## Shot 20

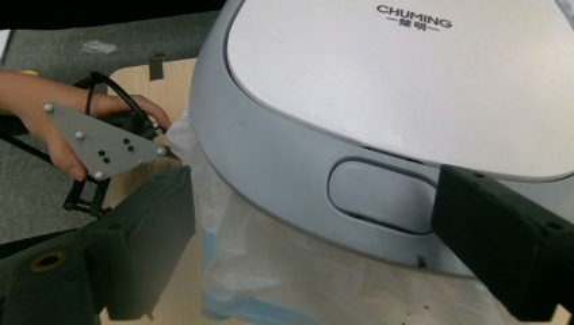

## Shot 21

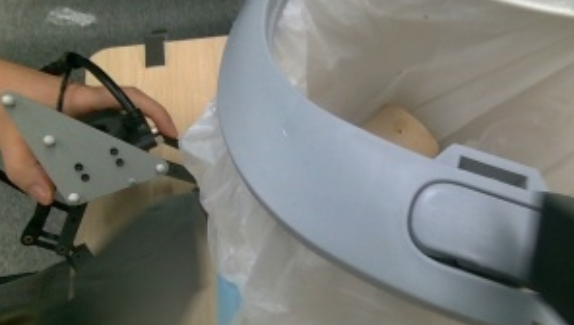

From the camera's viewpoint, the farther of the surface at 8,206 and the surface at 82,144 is the surface at 8,206.
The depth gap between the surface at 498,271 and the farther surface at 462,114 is 7.6 inches.
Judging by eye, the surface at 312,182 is 4.4 inches from the camera.
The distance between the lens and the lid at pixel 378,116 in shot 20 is 4.6 inches.
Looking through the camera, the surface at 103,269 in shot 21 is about 2.7 inches away.
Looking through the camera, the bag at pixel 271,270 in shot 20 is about 5.4 inches away.
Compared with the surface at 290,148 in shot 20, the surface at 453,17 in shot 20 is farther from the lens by 1.4 inches.
